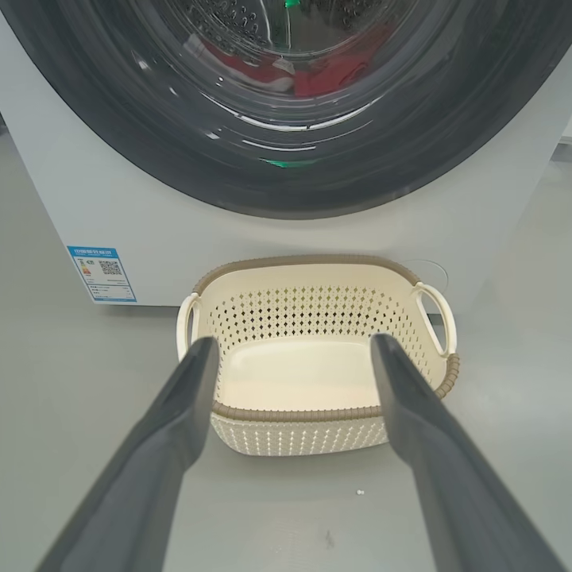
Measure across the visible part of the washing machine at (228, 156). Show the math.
True size ~ 53.8 cm
Endpoints: (21, 156), (549, 156)
Size in pixels = 549 - 21 = 528 px
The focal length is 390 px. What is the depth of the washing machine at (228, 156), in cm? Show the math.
Distance from the camera = focal length * true size / size in pixels = 390 * 53.8 / 528 = 39.7 cm
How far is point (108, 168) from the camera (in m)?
0.401
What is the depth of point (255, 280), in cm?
47.7
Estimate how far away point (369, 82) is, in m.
0.355
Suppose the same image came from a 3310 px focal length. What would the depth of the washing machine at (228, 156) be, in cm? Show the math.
Distance from the camera = focal length * true size / size in pixels = 3310 * 53.8 / 528 = 337.3 cm
